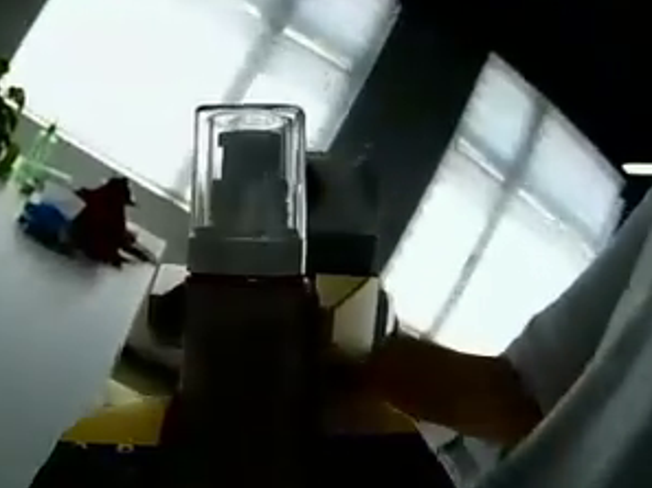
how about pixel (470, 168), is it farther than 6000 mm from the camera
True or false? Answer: False.
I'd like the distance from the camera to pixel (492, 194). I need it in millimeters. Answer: ~2987 mm.
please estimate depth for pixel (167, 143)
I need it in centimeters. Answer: ~237.3 cm.
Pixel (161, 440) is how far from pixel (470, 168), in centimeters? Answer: ~302.5 cm.
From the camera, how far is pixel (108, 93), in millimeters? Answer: ~2227 mm.
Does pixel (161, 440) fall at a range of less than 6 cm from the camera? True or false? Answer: False.
